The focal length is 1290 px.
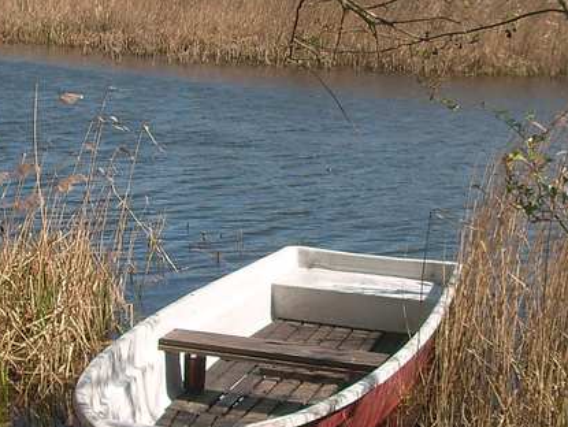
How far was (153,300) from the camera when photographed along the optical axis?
7452 mm

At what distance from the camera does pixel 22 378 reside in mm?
5843

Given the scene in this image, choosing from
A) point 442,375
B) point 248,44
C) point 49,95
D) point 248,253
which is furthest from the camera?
point 248,44

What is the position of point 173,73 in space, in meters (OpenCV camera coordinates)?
(-1.27, -1.61, 14.70)

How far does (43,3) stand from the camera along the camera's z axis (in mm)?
15689

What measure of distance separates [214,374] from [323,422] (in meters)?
1.07

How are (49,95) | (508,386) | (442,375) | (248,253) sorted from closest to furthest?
(508,386) → (442,375) → (248,253) → (49,95)

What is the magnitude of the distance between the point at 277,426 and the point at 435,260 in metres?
2.58

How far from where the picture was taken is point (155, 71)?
14707 millimetres

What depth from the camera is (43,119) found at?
1172 centimetres

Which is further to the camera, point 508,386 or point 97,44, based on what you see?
point 97,44

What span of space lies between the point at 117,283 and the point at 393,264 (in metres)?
1.47

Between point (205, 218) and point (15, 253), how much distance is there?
129 inches

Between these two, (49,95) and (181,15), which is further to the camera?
(181,15)

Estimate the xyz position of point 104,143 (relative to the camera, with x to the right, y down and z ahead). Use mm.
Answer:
(-1558, -614, 11198)

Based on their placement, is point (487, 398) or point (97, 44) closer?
point (487, 398)

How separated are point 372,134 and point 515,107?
172 cm

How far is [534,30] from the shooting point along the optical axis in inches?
574

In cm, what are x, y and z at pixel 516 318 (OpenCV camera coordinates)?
(89, 40, 494)

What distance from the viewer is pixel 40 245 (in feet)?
20.2

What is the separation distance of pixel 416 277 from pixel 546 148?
3.18ft

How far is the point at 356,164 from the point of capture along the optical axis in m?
11.2

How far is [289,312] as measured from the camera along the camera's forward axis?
6822 millimetres
